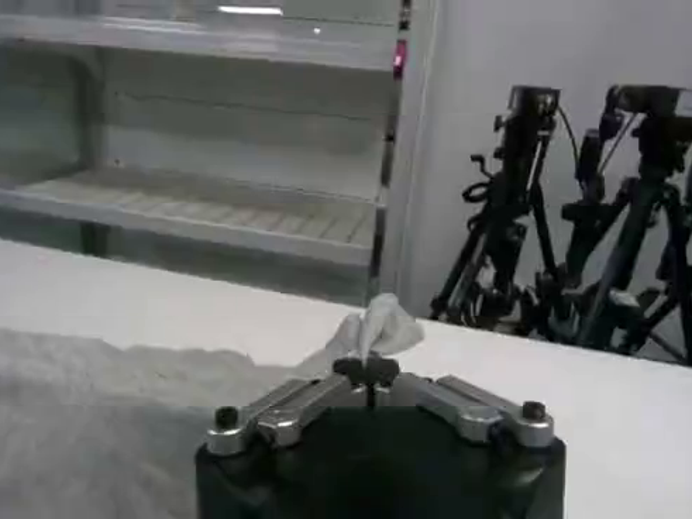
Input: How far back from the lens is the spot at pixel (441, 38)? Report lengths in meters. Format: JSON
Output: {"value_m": 1.250}
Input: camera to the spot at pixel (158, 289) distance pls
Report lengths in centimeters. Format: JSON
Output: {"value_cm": 54.1}
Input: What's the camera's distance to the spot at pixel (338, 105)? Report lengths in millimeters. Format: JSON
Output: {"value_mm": 1214}
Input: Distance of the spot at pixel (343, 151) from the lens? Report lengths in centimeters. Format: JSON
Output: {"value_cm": 124.4}
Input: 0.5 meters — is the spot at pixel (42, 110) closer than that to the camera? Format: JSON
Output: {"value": false}
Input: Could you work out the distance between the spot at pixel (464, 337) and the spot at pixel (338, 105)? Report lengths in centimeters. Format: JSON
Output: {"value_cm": 87.7}
